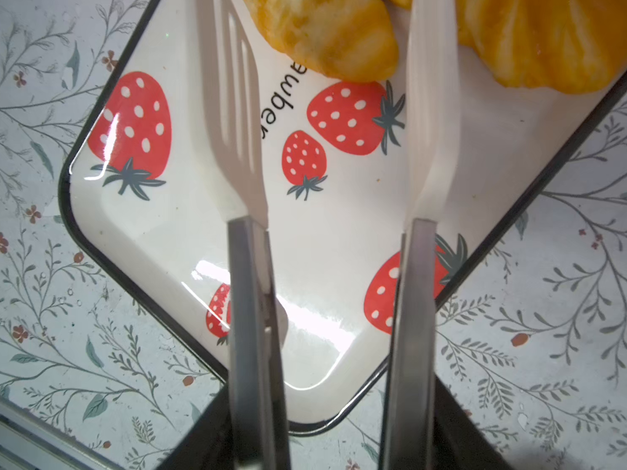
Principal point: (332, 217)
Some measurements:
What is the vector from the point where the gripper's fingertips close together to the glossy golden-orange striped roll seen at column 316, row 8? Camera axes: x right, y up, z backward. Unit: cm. -1.0, 15.1, -5.3
